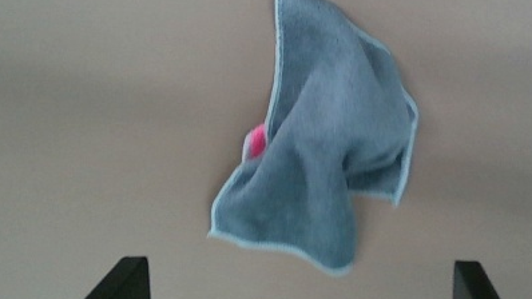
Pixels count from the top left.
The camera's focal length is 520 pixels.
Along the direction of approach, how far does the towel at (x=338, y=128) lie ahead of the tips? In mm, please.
174 millimeters
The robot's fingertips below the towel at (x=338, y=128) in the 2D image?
yes
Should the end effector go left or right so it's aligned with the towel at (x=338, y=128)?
right
